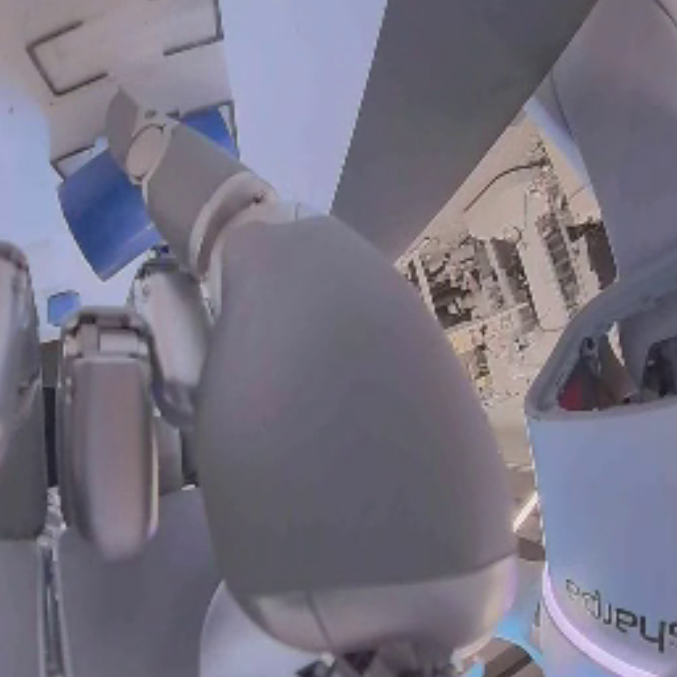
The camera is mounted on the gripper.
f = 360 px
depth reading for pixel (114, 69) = 74 millimetres
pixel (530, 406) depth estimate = 249 millimetres
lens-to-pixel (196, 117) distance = 97 millimetres
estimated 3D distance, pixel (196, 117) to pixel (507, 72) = 183 millimetres
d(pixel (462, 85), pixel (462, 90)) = 5 millimetres
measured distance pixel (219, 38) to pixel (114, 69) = 33 millimetres
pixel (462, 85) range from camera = 175 millimetres
